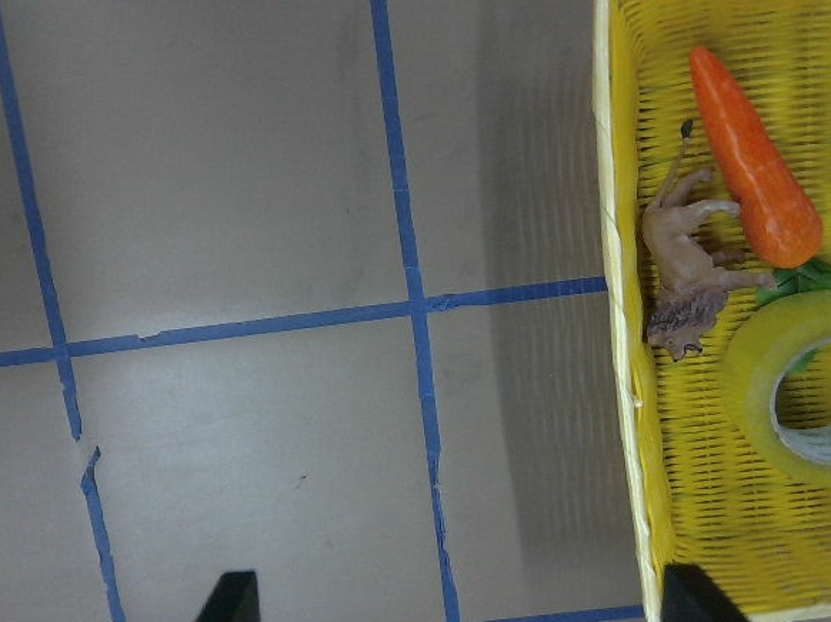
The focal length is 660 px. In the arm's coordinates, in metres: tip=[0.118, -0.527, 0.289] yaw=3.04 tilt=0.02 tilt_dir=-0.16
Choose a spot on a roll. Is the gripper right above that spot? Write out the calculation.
Roll: pixel (796, 324)
Going straight down, the gripper lands at: (436, 379)
Gap right in the picture ≈ 0.205 m
Gap up in the picture ≈ 0.040 m
Picture right, in the arm's axes = (cos(yaw), sin(yaw)) = (cos(3.04), sin(3.04)) = (-0.995, 0.101)
Picture up, in the arm's axes = (-sin(yaw), cos(yaw)) = (-0.101, -0.995)
Move = gap right · picture right + gap up · picture up = 0.205 · (-0.995, 0.101) + 0.040 · (-0.101, -0.995) = (-0.208, -0.019) m
New position = tip + move = (0.118, -0.527) + (-0.208, -0.019) = (-0.090, -0.546) m
Distance to move = √((-0.208)² + (-0.019)²) = 0.209 m
Lined up (within 0.02 m)? 0.209 ≥ 0.02, so no
